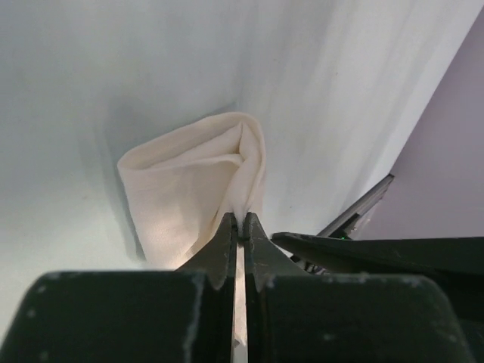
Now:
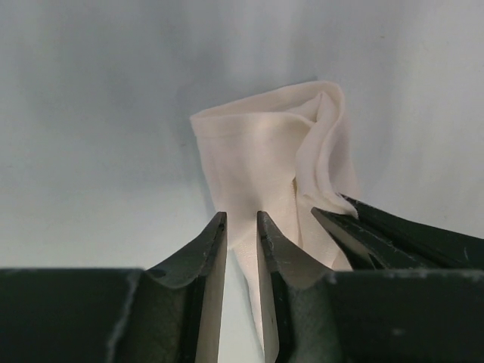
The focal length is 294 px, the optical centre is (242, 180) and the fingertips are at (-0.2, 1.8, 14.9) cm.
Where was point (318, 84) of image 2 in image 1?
[237, 115]
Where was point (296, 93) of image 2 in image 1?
[217, 124]
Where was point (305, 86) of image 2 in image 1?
[225, 117]
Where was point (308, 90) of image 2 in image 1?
[228, 120]
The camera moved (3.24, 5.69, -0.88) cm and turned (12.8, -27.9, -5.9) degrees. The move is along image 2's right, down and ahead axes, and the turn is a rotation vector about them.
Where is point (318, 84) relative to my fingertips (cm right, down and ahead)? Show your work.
In image 1: (237, 115)
Lens distortion: small
Corrected for the turn = (237, 115) rotated by (-12.8, 27.9, 5.9) degrees = (394, 187)
Disparity in y = 187 - 84 = 103 px
Pixels from centre = 187 - 180 = 7 px
Depth = (focal length * move down - pixels from centre * move ahead) / disparity = (294 * 5.69 - 7 * (-0.88)) / 103 = (1672.86 - (-6.16)) / 103 = 1679.02 / 103 = 16.3 cm
Right of the camera = (x - centre x) * depth / focal length = (318 - 242) * 16.3 / 294 = 4.2 cm
Down from the camera = (y - centre y) * depth / focal length = (84 - 180) * 16.3 / 294 = -5.3 cm
Offset = (right, down, depth) - fingertips = (4.2, -5.3, 16.3) - (-0.2, 1.8, 14.9) = (4.4, -7.1, 1.4) cm
Between the fingers? no
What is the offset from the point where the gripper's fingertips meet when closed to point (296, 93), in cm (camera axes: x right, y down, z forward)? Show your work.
In image 1: (217, 124)
Lens distortion: small
Corrected for the turn = (217, 124) rotated by (-12.8, 27.9, 5.9) degrees = (369, 195)
Disparity in y = 195 - 93 = 102 px
Pixels from centre = 195 - 180 = 15 px
Depth = (focal length * move down - pixels from centre * move ahead) / disparity = (294 * 5.69 - 15 * (-0.88)) / 102 = (1672.86 - (-13.2)) / 102 = 1686.06 / 102 = 16.5 cm
Right of the camera = (x - centre x) * depth / focal length = (296 - 242) * 16.5 / 294 = 3.0 cm
Down from the camera = (y - centre y) * depth / focal length = (93 - 180) * 16.5 / 294 = -4.9 cm
Offset = (right, down, depth) - fingertips = (3.0, -4.9, 16.5) - (-0.2, 1.8, 14.9) = (3.2, -6.7, 1.6) cm
Between the fingers? no
